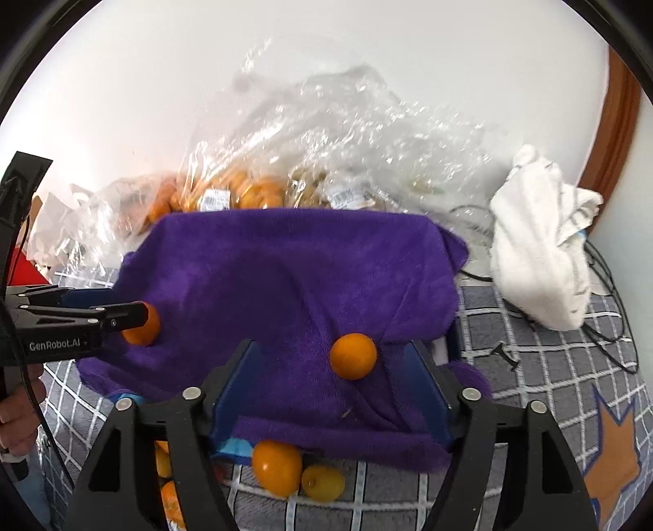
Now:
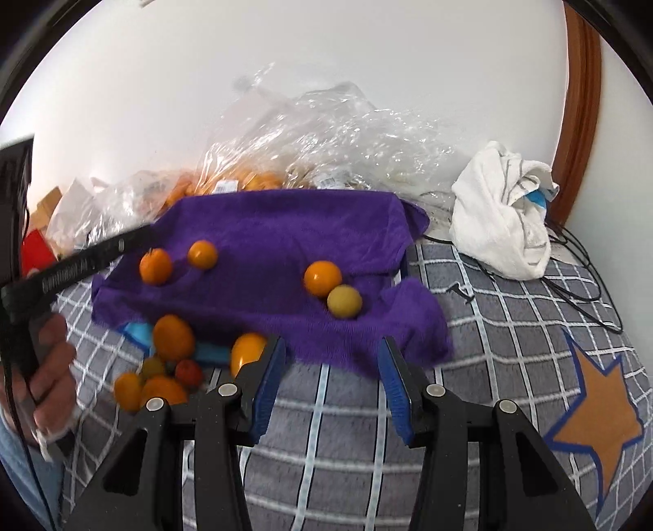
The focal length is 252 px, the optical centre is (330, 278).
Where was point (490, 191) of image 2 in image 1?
[544, 228]
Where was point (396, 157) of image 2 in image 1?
[422, 161]
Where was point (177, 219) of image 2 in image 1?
[160, 244]
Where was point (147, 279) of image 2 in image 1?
[134, 340]
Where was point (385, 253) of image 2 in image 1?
[427, 311]
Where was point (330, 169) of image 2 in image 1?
[347, 179]
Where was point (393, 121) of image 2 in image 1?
[422, 119]
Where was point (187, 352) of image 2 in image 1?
hidden
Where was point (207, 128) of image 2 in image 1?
[190, 124]
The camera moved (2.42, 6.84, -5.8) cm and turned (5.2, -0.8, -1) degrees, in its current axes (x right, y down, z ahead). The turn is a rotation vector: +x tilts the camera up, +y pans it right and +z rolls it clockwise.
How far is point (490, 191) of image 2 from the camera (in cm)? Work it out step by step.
Match in image 1: (544, 228)
Lens distortion: too large to triangulate
Depth by eye ≈ 22.5 cm
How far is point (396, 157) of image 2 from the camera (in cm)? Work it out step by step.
Match in image 1: (422, 161)
Lens distortion: too large to triangulate
Depth by eye ≈ 35.8 cm
